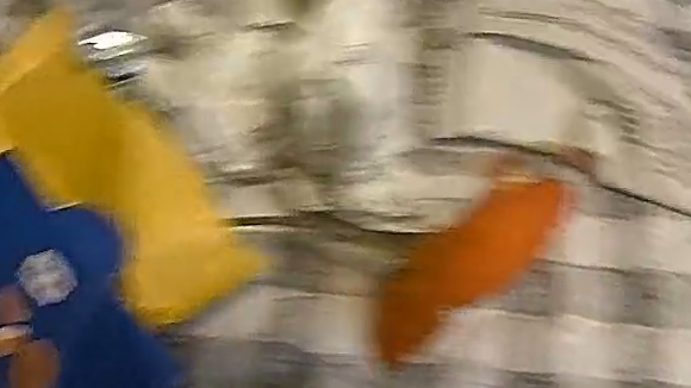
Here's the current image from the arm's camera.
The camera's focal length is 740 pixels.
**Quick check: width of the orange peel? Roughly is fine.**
I'd say 2 centimetres.

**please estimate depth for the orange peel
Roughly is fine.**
Maybe 17 centimetres.

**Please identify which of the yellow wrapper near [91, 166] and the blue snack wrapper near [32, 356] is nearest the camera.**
Closer: the blue snack wrapper

